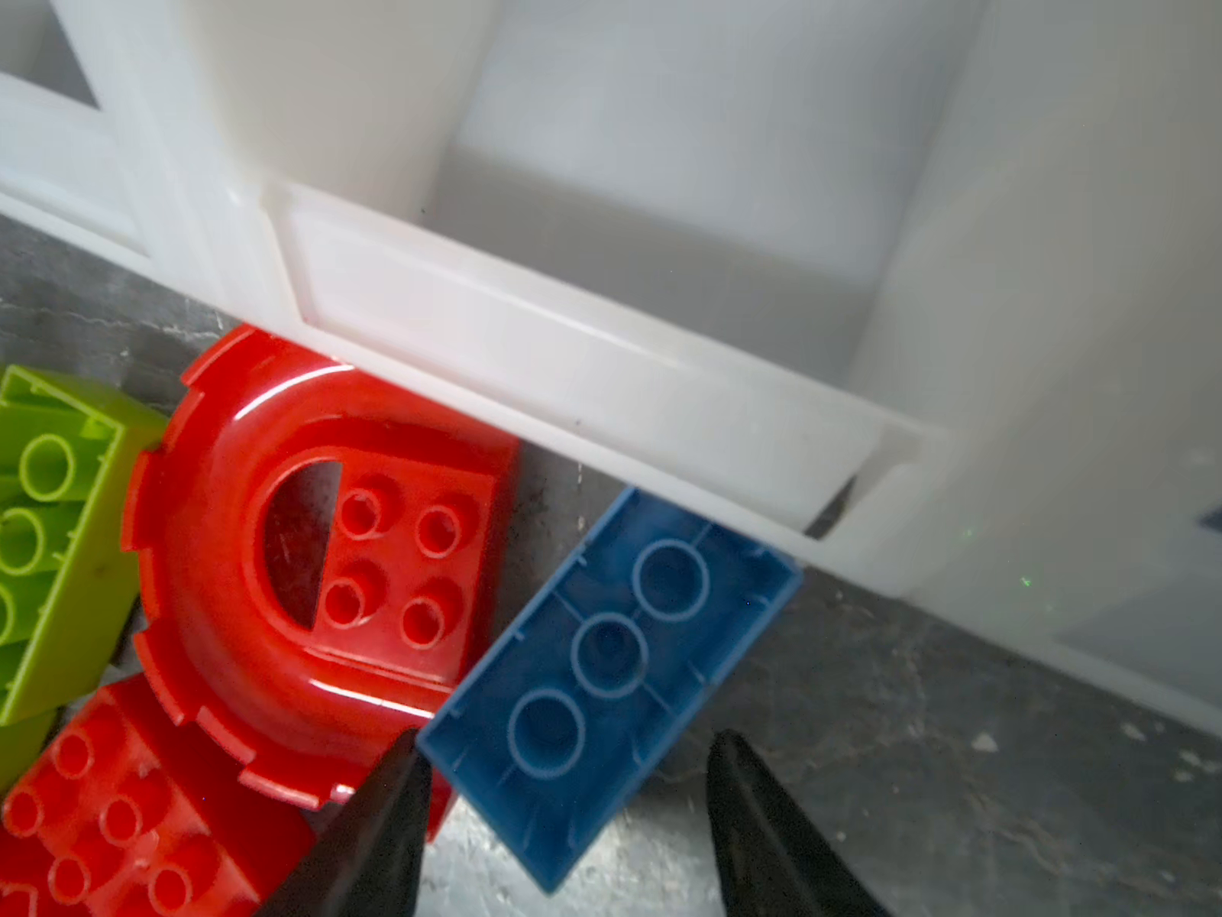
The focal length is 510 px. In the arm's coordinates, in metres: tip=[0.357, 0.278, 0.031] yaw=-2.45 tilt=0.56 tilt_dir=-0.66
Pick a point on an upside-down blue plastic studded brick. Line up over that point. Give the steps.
Upside-down blue plastic studded brick: at (609, 674)
Going straight down, the gripper lands at: (569, 752)
Error right in the picture: about 0.008 m
Error up in the picture: about 0.016 m
Picture right, in the arm's axes = (cos(yaw), sin(yaw)) = (cos(-2.45), sin(-2.45)) = (-0.770, -0.638)
Picture up, in the arm's axes = (-sin(yaw), cos(yaw)) = (0.638, -0.770)
Move = error right * picture right + error up * picture up = 0.008 * (-0.770, -0.638) + 0.016 * (0.638, -0.770) = (0.004, -0.017) m
New position = tip + move = (0.357, 0.278) + (0.004, -0.017) = (0.361, 0.261) m
Length of the move = sqrt(0.004^2 + (-0.017)^2) = 0.017 m
Lined up before moving (within 0.02 m)? 0.017 < 0.02, so yes
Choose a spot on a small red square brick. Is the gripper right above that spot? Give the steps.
Small red square brick: at (396, 563)
Going straight down, the gripper lands at: (569, 752)
Error right in the picture: about -0.035 m
Error up in the picture: about 0.032 m
Picture right, in the arm's axes = (cos(yaw), sin(yaw)) = (cos(-2.45), sin(-2.45)) = (-0.770, -0.638)
Picture up, in the arm's axes = (-sin(yaw), cos(yaw)) = (0.638, -0.770)
Move = error right * picture right + error up * picture up = -0.035 * (-0.770, -0.638) + 0.032 * (0.638, -0.770) = (0.047, -0.002) m
New position = tip + move = (0.357, 0.278) + (0.047, -0.002) = (0.404, 0.276) m
Length of the move = sqrt(0.047^2 + (-0.002)^2) = 0.047 m
Lined up (within 0.02 m)? 0.047 >= 0.02, so no
